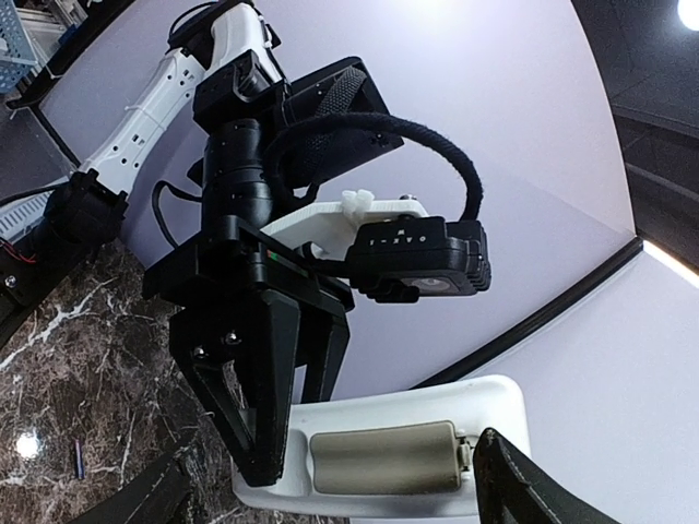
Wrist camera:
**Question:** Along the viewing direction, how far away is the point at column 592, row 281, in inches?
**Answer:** 30.5

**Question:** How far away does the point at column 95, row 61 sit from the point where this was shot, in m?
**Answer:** 0.473

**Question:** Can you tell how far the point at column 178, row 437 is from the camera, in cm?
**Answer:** 44.8

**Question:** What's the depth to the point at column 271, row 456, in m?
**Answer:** 0.130

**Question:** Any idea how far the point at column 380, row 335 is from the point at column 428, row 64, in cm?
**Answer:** 55.0

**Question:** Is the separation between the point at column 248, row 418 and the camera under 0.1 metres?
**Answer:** No.

